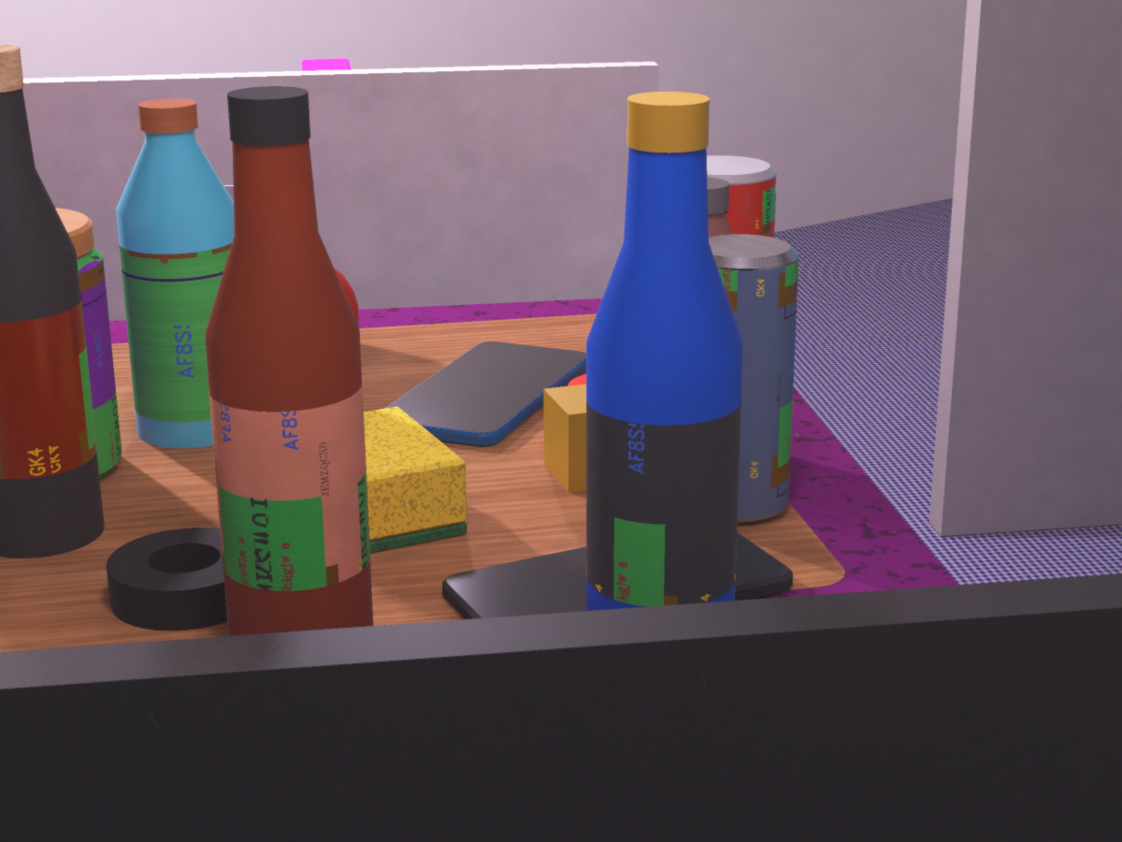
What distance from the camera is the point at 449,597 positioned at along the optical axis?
0.765 m

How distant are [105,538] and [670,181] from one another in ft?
1.180

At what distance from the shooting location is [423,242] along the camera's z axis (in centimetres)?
146.8

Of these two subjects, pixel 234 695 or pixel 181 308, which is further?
pixel 181 308

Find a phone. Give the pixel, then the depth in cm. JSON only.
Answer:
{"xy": [489, 391], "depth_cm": 101.3}

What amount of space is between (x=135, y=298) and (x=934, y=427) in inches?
108.69

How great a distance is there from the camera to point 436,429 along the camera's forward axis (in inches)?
37.66

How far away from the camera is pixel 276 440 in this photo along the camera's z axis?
2.192 feet

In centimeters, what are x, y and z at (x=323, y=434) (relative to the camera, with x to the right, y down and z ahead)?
(-9.1, 0.5, 67.3)

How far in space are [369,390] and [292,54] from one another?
3112mm

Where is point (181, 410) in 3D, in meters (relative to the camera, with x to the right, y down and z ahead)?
(-0.205, -0.006, 0.945)

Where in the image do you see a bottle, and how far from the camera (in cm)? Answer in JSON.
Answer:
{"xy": [285, 392], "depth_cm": 66.2}

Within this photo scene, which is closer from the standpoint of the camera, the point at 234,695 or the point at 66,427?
the point at 234,695

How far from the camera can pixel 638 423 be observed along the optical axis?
0.651m

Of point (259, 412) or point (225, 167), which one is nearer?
point (259, 412)

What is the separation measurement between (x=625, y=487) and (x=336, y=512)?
0.116 meters

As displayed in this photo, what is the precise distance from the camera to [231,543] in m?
0.694

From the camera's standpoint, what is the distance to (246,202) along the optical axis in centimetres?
65.4

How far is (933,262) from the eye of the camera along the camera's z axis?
15.477ft
